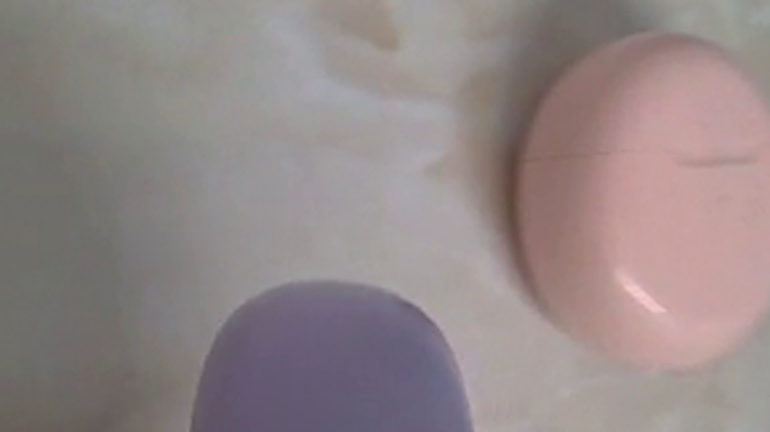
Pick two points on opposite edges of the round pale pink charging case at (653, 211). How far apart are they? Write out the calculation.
Actual size ≈ 4.7 cm
Edges: (641, 363), (668, 36)
Size in pixels = √((668 − 641)² + (363 − 36)²) = 328 px
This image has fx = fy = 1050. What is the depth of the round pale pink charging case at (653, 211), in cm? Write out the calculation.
Distance from the camera = focal length × actual size ÷ size in pixels = 1050 × 4.7 ÷ 328 = 15.0 cm
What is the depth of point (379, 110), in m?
0.141
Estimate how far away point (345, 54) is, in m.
0.138
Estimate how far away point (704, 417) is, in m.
0.179
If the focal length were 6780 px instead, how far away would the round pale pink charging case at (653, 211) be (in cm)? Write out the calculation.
Distance from the camera = focal length × actual size ÷ size in pixels = 6780 × 4.7 ÷ 328 = 97.2 cm
